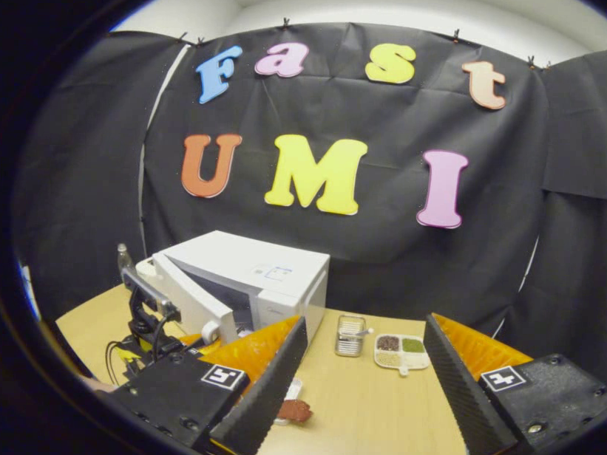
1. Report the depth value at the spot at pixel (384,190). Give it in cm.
79.0 cm
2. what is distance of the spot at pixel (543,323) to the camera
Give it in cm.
41.6 cm
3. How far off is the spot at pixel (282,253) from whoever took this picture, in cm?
70.2 cm
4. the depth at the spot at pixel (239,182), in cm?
94.7 cm
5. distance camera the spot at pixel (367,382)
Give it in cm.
45.6 cm
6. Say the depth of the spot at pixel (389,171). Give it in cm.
77.6 cm
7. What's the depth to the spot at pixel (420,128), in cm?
69.4 cm
